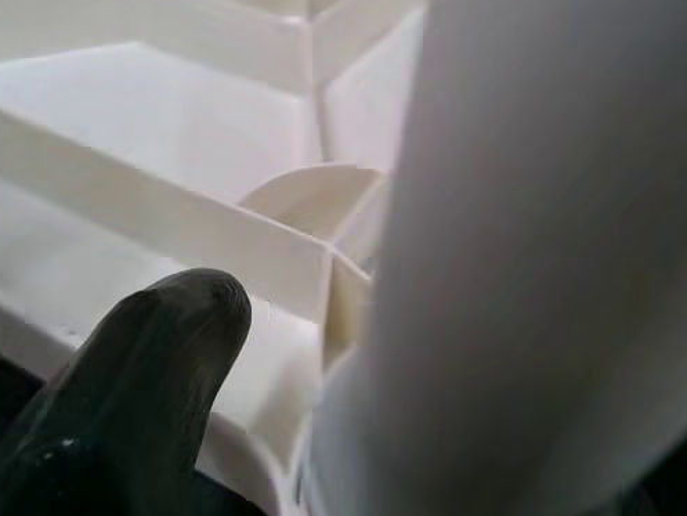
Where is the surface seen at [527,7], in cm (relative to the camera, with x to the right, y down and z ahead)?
(1.9, -2.6, 5.7)

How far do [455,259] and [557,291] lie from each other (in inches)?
0.47

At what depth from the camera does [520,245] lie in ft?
0.20

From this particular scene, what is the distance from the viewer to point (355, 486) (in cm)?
7.2

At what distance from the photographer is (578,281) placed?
0.06m

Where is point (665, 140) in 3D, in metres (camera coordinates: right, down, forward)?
(0.029, -0.011, 0.049)

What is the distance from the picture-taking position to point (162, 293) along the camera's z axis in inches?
3.08

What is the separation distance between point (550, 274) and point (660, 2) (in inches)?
1.10

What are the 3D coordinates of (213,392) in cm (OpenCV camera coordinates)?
(-1.8, 1.8, 7.8)

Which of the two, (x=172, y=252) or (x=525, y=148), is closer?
(x=525, y=148)

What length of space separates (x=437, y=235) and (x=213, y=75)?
172 millimetres

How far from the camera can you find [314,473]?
80 millimetres

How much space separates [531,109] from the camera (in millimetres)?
57

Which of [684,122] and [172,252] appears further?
[172,252]

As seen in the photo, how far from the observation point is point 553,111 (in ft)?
0.18

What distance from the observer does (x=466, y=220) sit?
6.4 centimetres

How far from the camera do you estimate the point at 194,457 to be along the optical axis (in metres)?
0.07

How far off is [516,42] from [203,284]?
0.06m

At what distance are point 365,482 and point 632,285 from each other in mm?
40
